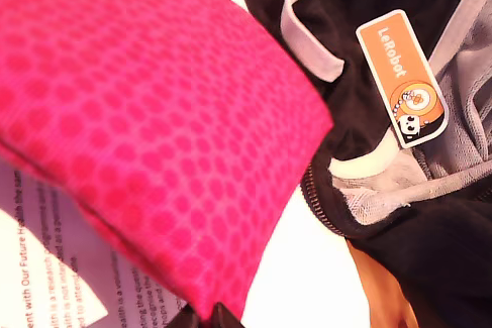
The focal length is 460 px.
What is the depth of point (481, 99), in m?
0.31
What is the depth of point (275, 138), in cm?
18.0
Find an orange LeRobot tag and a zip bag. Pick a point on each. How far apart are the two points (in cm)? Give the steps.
Orange LeRobot tag: pixel (402, 78), depth ≈ 33.0 cm
Zip bag: pixel (141, 128), depth ≈ 12.7 cm
Difference in the image plane ≈ 18.0 cm
Depth difference = 33.0 - 12.7 = 20.3 cm
Distance = sqrt(difference in the image plane^2 + depth difference^2) = sqrt(18.0^2 + 20.3^2) = 27.1 cm
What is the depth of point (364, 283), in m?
0.27
